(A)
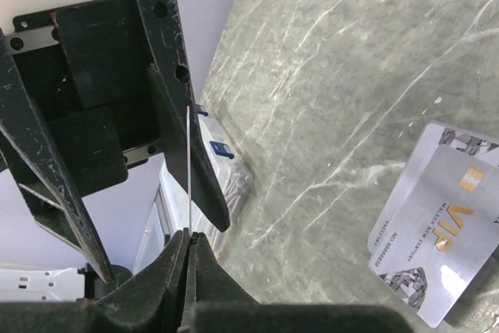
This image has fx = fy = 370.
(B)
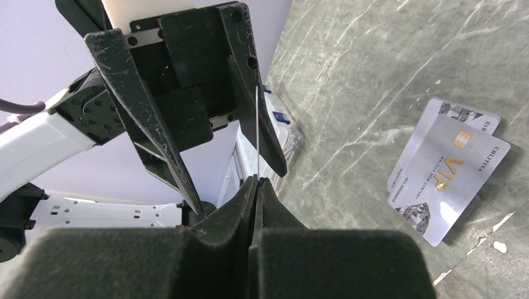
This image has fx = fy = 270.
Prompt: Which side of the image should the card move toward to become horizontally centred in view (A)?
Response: left

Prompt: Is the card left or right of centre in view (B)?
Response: right

